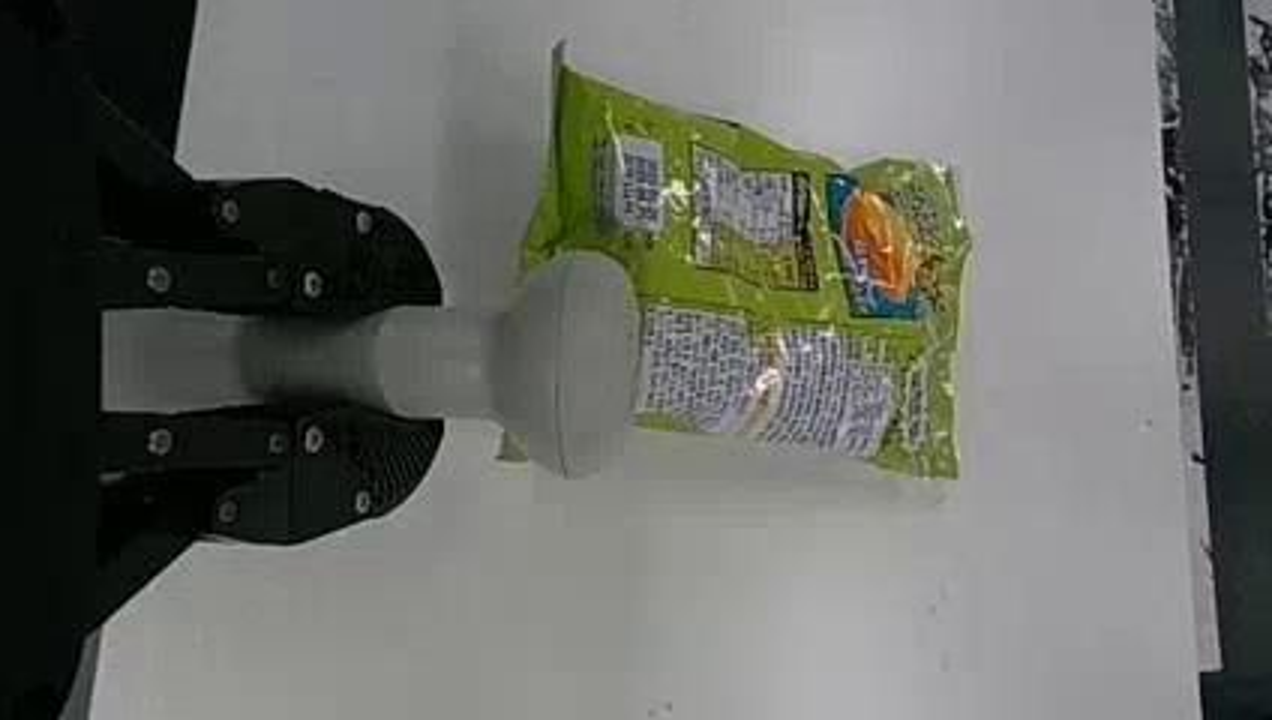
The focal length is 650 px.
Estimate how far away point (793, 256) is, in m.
0.291
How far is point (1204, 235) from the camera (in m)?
1.739
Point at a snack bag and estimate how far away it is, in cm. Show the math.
Pixel: (793, 256)
Edges: (725, 435), (778, 146)
Size in pixels = sqrt((778 - 725)**2 + (435 - 146)**2) = 294 px
Actual size ~ 13.8 cm
Depth = focal length * actual size / size in pixels = 650 * 13.8 / 294 = 30.5 cm
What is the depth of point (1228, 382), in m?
1.705
